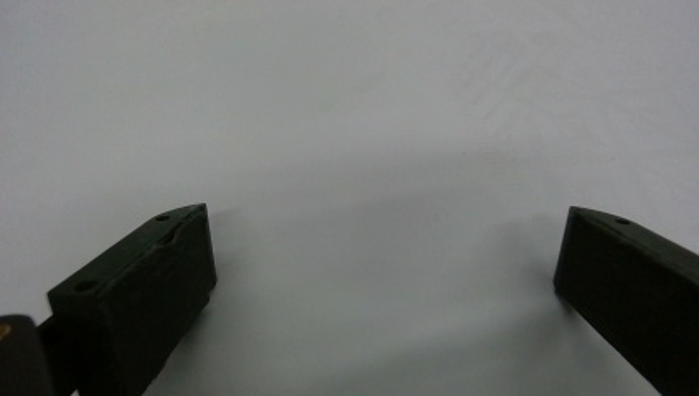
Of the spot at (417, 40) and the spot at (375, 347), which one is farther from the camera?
The spot at (417, 40)
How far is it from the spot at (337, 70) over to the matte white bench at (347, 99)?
15 millimetres
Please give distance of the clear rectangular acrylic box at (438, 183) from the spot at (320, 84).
No clear rectangular acrylic box in view
